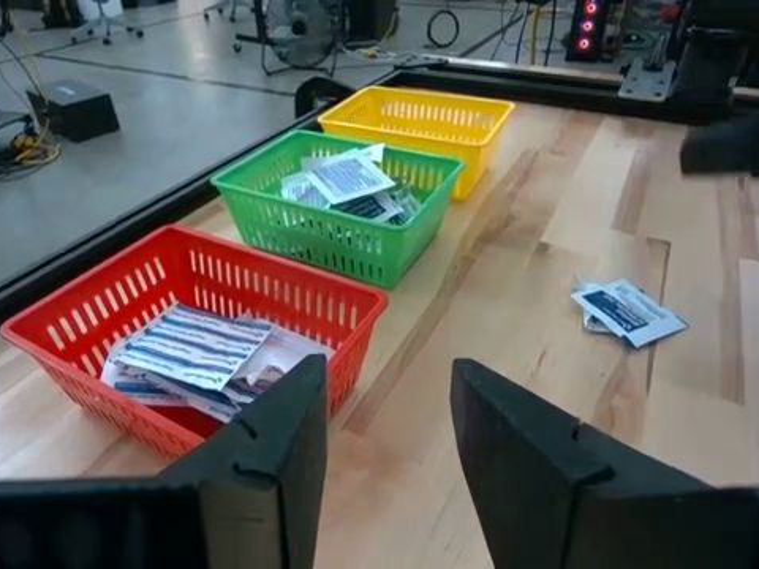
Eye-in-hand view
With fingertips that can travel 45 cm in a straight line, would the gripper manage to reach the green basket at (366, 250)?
yes
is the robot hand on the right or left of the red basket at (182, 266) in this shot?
right
